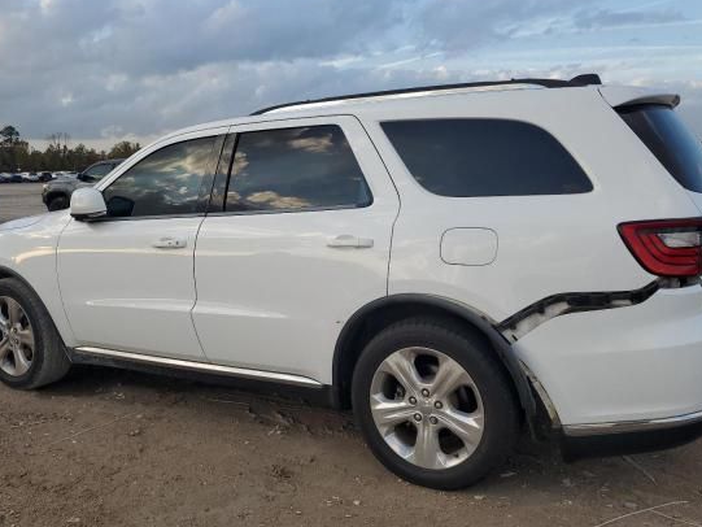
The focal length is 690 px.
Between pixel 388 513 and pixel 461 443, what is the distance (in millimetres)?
465

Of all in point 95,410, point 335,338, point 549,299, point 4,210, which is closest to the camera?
point 549,299

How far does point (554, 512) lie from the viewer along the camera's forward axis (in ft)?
9.88

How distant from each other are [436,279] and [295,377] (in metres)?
0.97

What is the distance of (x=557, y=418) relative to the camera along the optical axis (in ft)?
9.37

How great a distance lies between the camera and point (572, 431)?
2840 mm

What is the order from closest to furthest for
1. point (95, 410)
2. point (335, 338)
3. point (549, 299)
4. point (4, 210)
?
point (549, 299), point (335, 338), point (95, 410), point (4, 210)

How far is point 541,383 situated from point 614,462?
1.00 metres

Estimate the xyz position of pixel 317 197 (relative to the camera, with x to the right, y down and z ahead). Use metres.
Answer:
(-0.17, -0.33, 3.47)

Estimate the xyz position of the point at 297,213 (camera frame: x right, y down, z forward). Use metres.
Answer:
(-0.26, -0.25, 3.47)

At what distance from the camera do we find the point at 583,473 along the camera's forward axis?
339 cm

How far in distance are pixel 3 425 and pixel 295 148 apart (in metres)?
2.40

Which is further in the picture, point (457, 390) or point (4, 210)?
point (4, 210)

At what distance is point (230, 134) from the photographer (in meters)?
3.86

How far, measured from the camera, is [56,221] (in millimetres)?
4466

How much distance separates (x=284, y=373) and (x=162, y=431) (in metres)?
0.95

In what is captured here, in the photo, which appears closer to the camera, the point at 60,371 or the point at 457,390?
the point at 457,390

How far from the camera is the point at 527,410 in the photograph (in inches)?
113

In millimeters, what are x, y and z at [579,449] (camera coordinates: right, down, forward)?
(950, 774, 2857)

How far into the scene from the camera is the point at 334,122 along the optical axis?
3504 millimetres

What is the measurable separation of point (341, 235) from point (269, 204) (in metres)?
0.54

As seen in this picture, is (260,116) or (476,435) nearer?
(476,435)

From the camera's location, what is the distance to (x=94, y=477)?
342 centimetres
